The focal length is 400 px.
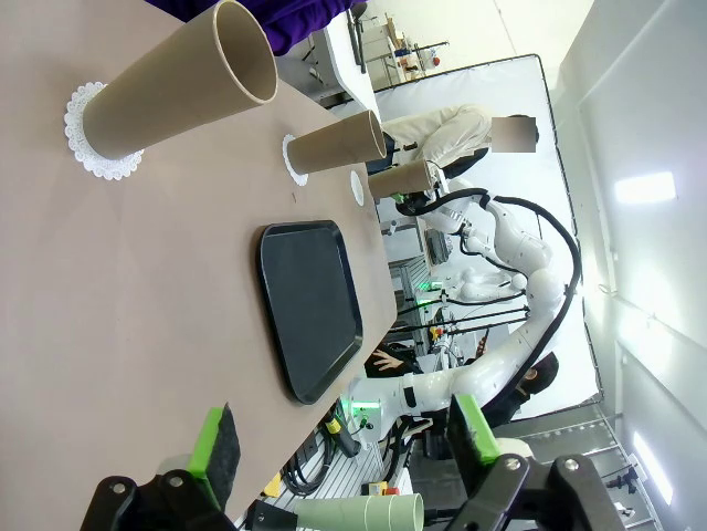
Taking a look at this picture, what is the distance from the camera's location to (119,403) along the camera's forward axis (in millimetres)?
270

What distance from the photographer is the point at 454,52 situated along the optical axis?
402.5cm

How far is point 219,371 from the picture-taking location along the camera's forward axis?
402 mm

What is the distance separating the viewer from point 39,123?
0.227 metres

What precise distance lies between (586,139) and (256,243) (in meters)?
4.109

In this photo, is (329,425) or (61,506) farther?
(329,425)

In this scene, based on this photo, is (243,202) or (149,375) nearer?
(149,375)

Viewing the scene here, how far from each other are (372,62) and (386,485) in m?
3.776

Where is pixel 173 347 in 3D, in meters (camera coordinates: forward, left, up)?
(0.345, 0.165, -0.073)

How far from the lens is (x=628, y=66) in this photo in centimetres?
224.7

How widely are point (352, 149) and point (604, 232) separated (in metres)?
3.973

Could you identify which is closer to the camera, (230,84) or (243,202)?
(230,84)

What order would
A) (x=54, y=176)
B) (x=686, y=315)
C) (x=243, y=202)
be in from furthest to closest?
(x=686, y=315), (x=243, y=202), (x=54, y=176)

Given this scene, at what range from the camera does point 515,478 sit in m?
0.077

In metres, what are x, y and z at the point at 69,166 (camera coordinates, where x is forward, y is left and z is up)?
(0.257, 0.225, 0.082)

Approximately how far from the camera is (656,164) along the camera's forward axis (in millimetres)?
2277

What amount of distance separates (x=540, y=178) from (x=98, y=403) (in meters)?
3.625

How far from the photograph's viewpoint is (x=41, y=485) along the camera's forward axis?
7.07 inches

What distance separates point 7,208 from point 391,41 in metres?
4.168

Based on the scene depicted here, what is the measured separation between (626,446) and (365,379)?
4018 mm

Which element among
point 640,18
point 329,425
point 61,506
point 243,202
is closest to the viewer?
point 61,506

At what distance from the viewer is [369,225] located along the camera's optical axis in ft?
3.653

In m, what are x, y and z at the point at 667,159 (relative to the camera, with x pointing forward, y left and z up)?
(2.107, -2.236, 0.773)
